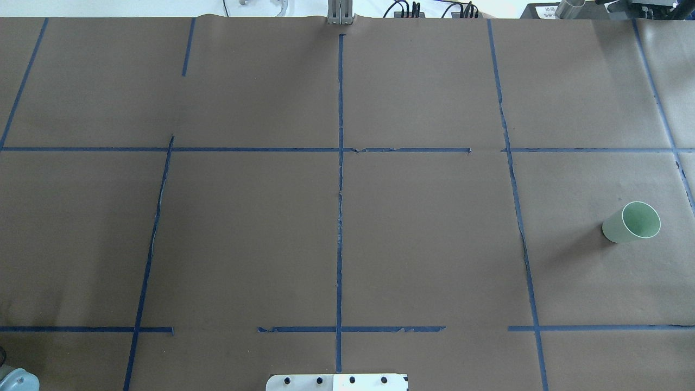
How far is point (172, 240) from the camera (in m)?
0.82
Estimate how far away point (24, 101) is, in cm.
93.3
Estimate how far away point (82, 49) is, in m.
0.99
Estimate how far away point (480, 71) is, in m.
0.98
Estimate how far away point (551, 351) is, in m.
0.74
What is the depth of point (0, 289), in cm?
76.7
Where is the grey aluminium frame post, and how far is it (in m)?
(339, 12), 0.994 m
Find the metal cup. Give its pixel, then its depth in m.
(567, 9), 1.074 m
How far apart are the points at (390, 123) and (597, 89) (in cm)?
54.5
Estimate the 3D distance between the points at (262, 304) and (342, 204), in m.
0.27
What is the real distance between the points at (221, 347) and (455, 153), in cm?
65.6
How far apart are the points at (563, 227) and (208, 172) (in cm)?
80.2
